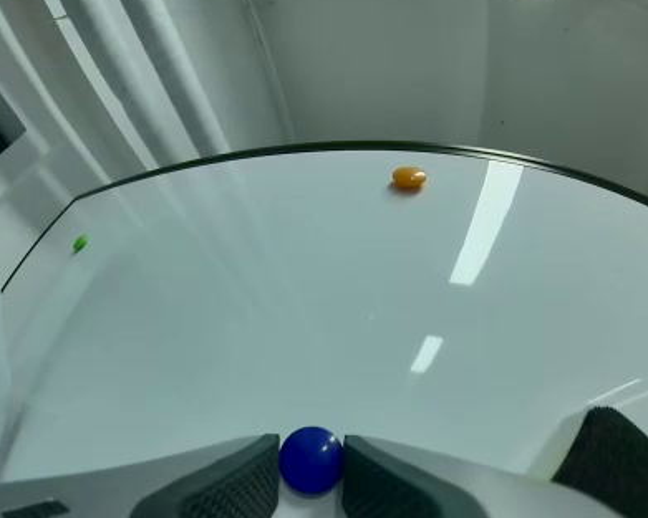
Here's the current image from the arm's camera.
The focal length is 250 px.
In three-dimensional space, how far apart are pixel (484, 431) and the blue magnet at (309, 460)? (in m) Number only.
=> 0.082
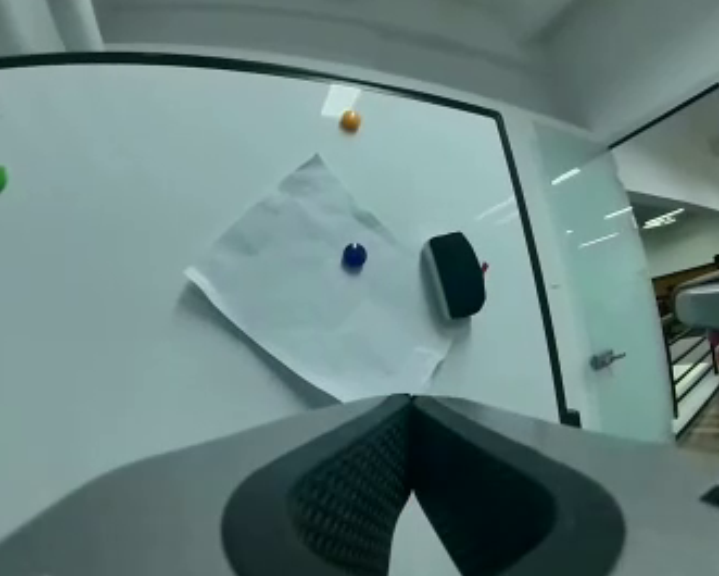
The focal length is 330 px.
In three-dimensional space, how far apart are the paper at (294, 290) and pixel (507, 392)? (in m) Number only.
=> 0.339
